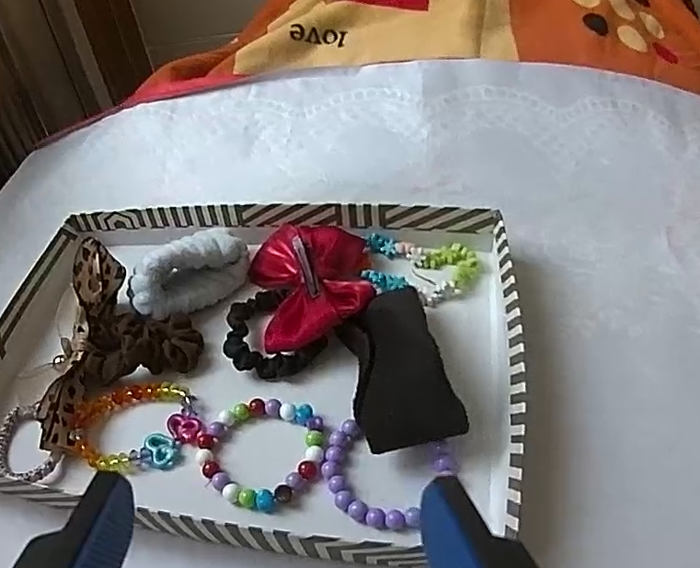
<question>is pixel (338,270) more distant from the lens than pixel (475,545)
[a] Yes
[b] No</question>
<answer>a</answer>
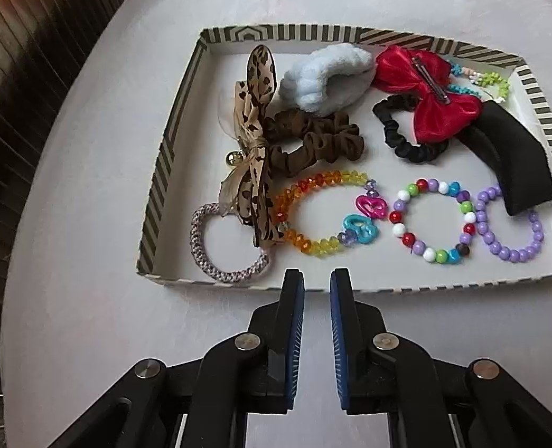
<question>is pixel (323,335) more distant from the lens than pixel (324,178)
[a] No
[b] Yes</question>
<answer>a</answer>
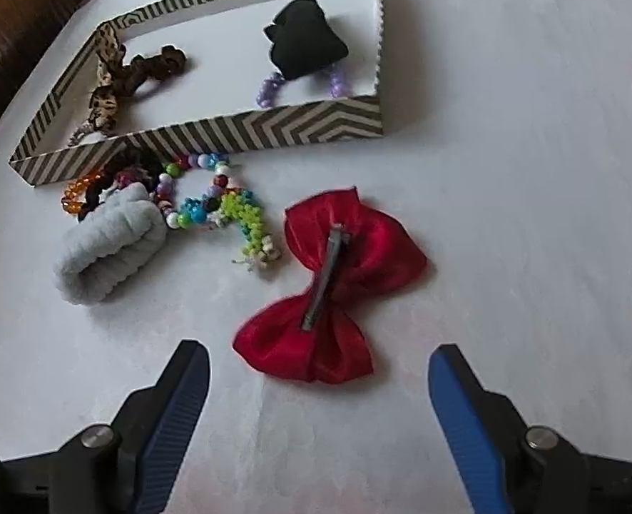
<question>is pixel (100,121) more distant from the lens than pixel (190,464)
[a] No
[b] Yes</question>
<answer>b</answer>
